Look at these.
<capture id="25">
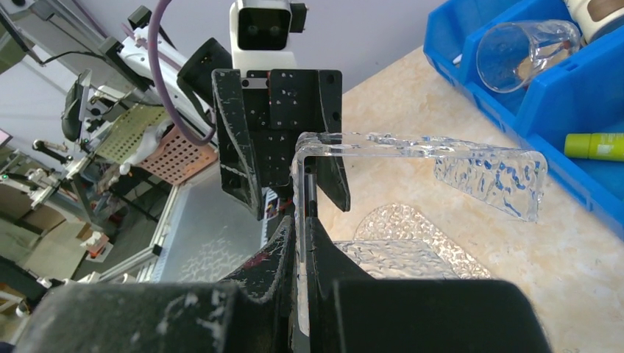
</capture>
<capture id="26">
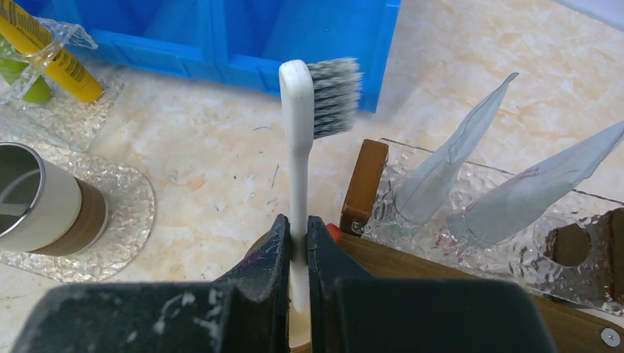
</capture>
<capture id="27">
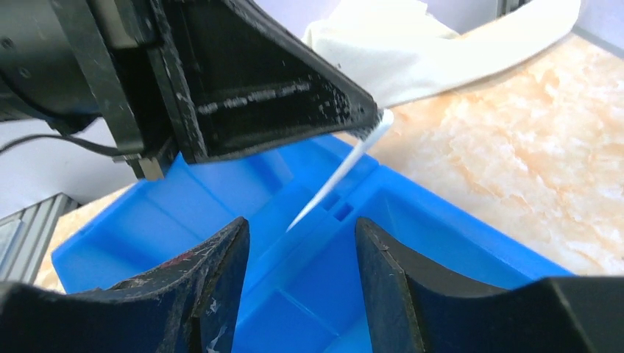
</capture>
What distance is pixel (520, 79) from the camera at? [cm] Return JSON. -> {"answer_cm": 33}
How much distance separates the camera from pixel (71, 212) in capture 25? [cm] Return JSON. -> {"answer_cm": 319}
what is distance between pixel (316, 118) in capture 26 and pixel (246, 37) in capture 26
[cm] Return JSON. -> {"answer_cm": 26}
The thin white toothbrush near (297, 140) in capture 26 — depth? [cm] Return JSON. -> {"answer_cm": 9}
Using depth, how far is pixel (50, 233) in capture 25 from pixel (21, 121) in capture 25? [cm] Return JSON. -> {"answer_cm": 209}
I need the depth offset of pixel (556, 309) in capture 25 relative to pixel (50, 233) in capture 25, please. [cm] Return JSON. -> {"answer_cm": -405}
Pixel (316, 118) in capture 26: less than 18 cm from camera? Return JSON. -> {"answer": true}
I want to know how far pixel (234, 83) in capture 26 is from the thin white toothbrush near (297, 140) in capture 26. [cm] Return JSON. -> {"answer_cm": 25}
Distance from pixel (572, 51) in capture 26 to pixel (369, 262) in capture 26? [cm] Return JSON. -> {"answer_cm": 33}
